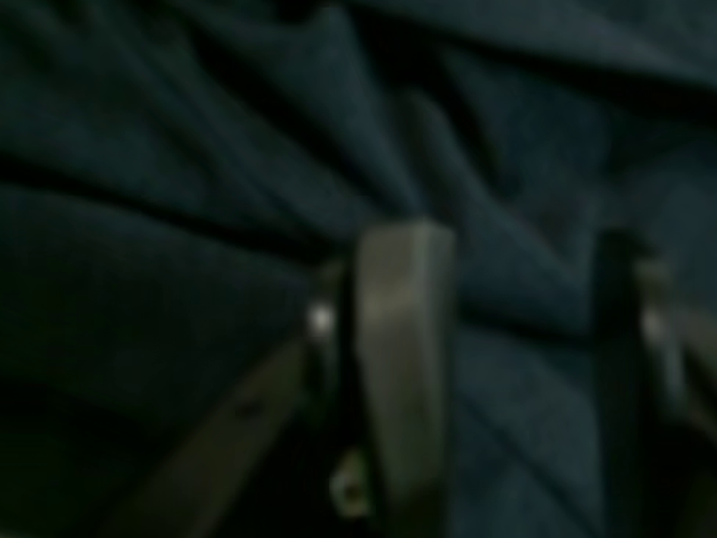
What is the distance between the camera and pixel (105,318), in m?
It's about 0.142 m away.
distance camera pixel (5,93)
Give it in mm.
I'd say 149 mm.
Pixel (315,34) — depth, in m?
Maybe 0.154 m.
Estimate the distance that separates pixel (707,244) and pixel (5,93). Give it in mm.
It's about 124 mm.
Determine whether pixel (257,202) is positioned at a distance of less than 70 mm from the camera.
No.
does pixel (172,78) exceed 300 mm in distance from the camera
No.
